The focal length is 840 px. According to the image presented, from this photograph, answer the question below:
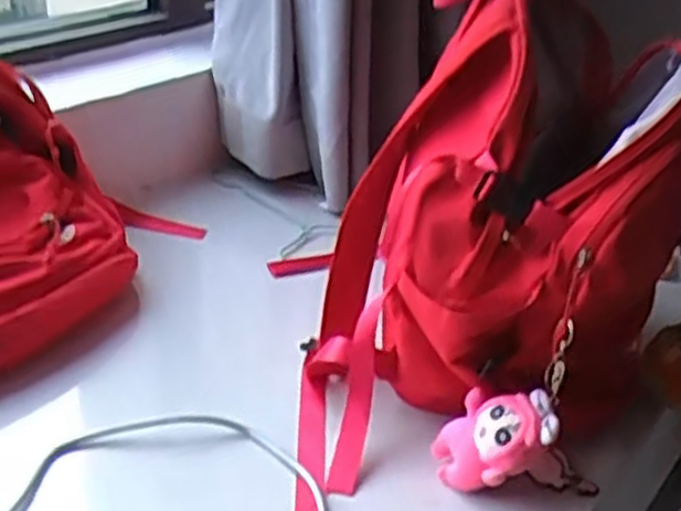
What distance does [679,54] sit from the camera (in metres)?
0.70

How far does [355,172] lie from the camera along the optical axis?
1.15 metres

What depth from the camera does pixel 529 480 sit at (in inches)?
29.91

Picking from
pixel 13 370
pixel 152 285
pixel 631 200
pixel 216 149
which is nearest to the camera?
pixel 631 200

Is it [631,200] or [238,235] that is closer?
[631,200]

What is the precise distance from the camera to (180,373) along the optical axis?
3.445 ft

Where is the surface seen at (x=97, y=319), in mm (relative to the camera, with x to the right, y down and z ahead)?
(-268, 71, 941)

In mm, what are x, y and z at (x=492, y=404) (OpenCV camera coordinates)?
(134, 131, 740)

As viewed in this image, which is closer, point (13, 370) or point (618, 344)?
point (618, 344)

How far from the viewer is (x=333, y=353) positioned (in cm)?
81.8

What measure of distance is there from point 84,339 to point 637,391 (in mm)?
587

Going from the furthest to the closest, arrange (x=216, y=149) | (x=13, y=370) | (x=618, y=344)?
1. (x=216, y=149)
2. (x=13, y=370)
3. (x=618, y=344)

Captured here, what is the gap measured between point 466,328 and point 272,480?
0.744 ft

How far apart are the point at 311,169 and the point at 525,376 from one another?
54.7cm

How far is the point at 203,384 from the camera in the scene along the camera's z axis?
3.477 feet

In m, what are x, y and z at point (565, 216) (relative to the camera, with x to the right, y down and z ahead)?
(0.187, -0.032, 0.694)

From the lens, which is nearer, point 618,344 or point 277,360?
point 618,344

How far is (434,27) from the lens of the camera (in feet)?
3.73

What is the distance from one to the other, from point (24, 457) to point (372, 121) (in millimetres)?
588

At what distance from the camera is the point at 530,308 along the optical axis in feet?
2.37

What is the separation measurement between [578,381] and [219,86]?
2.128 feet

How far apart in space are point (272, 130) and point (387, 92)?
0.549 ft

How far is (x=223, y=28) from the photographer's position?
1.14 m
